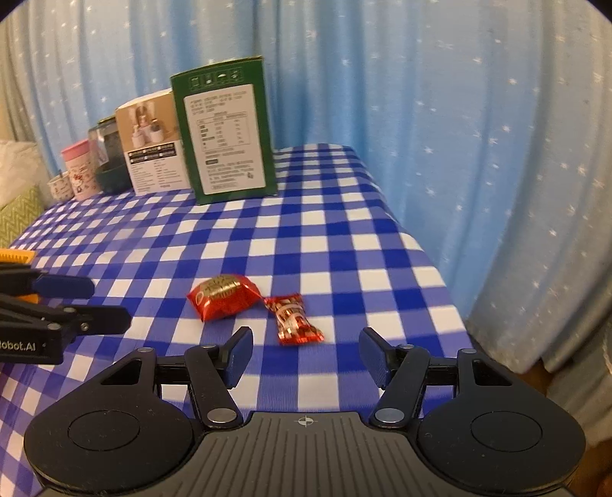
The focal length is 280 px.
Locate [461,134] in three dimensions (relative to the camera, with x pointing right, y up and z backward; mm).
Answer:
(363, 303, -545)

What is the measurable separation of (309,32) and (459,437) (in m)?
0.642

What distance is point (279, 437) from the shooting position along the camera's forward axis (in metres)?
0.050

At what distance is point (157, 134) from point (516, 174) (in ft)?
2.732

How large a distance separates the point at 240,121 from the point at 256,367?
11.98 inches

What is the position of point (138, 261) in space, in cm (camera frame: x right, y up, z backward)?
(-20.8, 0.4, -31.2)

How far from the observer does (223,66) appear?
0.950 ft

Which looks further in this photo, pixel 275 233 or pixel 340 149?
pixel 340 149

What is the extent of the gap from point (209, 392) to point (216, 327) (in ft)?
0.587

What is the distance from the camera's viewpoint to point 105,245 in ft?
1.144

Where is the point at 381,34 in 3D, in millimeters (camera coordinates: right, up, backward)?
(164, 499, -453)

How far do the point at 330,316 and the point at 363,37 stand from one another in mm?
607

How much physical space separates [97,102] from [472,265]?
1.391 m

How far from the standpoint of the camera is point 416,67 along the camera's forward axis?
1.582 feet

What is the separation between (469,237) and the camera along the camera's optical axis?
2.402 feet

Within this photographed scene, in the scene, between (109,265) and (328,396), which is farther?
(109,265)

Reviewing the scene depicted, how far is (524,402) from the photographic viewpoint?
0.165 feet

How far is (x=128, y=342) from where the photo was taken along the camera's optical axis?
0.222 m

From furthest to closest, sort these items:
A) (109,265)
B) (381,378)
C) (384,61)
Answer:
(384,61) > (109,265) > (381,378)

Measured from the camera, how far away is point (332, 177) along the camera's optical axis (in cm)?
45.2

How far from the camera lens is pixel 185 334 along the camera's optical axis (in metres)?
0.229

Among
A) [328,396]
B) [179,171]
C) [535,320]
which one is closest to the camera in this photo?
[328,396]

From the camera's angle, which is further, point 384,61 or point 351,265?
point 384,61
